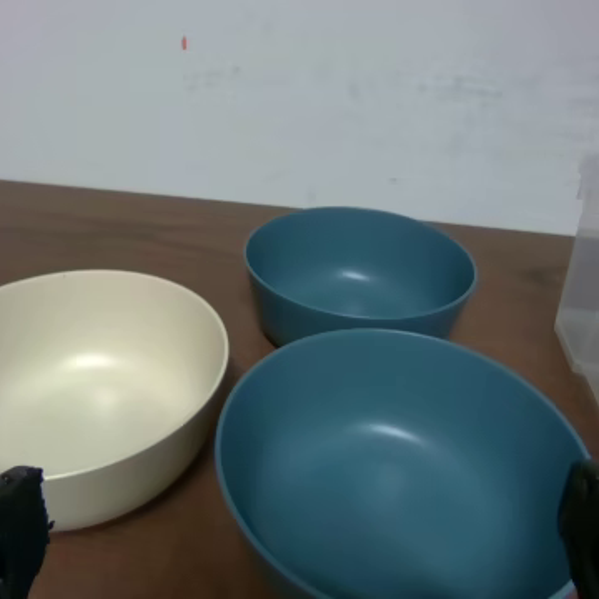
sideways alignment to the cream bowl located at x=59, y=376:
left by 15.3 centimeters
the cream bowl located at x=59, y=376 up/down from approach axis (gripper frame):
down by 12.8 centimeters
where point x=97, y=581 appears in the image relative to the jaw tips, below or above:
below
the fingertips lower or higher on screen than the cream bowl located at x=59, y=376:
lower
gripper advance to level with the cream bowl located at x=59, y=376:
22.4 centimeters
